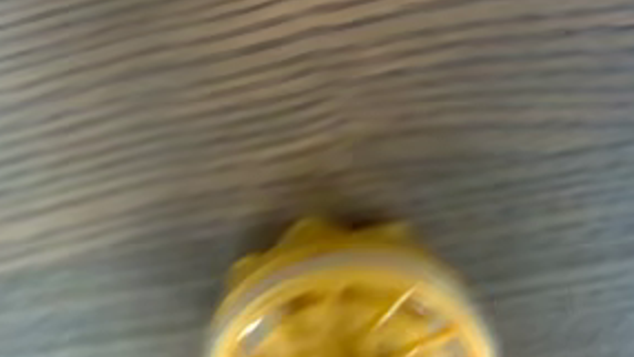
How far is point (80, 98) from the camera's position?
0.132 metres

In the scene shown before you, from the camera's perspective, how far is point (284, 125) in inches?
5.36

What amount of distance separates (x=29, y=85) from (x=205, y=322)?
0.059 meters

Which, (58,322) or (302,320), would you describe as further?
(58,322)

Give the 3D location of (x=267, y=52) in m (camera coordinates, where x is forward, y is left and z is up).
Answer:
(0.132, 0.010, 0.023)

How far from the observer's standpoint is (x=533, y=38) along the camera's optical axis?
13.5 cm

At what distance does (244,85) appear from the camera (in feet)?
0.437

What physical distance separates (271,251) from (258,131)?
23 mm

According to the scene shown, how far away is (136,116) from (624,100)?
0.290 feet

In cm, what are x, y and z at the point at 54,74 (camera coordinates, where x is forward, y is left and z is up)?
(13.0, 4.9, 2.0)

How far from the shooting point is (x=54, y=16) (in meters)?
0.127

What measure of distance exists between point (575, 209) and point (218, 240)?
68 mm

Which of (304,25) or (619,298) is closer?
(304,25)

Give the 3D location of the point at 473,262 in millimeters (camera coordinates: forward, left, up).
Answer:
(147, -30, -17)

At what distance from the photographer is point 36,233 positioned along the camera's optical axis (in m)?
0.139

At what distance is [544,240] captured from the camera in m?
0.146

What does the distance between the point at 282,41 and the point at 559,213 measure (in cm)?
6.2

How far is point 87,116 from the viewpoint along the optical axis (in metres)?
0.133

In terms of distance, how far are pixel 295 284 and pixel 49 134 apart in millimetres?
56

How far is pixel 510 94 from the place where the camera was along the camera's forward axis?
137 millimetres
